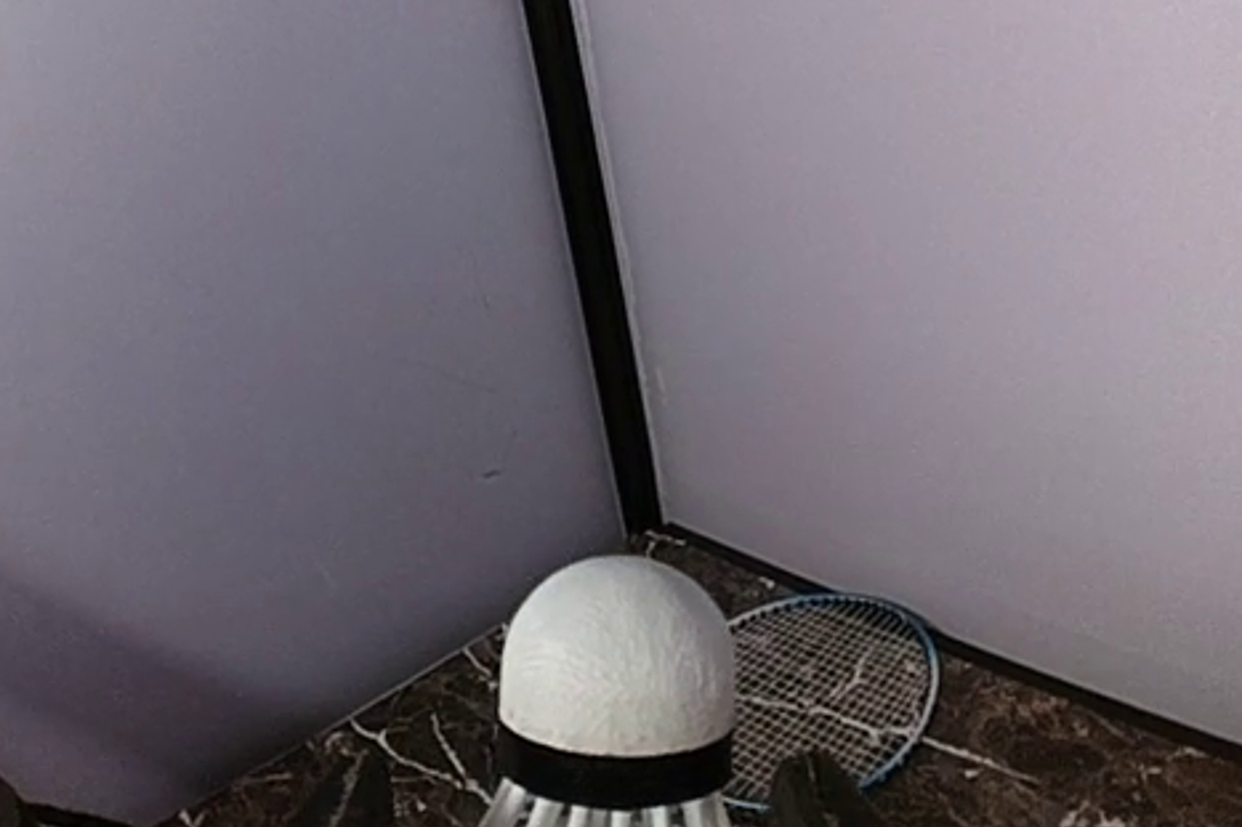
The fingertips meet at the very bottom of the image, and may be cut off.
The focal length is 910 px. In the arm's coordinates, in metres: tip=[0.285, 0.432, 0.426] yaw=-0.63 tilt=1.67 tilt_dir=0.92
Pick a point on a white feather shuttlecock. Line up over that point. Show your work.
White feather shuttlecock: pixel (610, 761)
Where the gripper would land: (582, 799)
Gap right in the picture ~ 0.004 m
Gap up in the picture ~ -0.006 m (as if seen from straight overhead; perspective puts the point's pixel above the landing spot)
Picture right, in the arm's axes = (cos(yaw), sin(yaw)) = (cos(-0.63), sin(-0.63)) = (0.808, -0.589)
Picture up, in the arm's axes = (-sin(yaw), cos(yaw)) = (0.589, 0.808)
Move = gap right * picture right + gap up * picture up = 0.004 * (0.808, -0.589) + (-0.006) * (0.589, 0.808) = (0.000, -0.007) m
New position = tip + move = (0.285, 0.432) + (0.000, -0.007) = (0.285, 0.425) m
Distance to move = sqrt(0.000**2 + (-0.007)**2) = 0.007 m
Already lined up (within 0.02 m)? 0.007 < 0.02, so yes
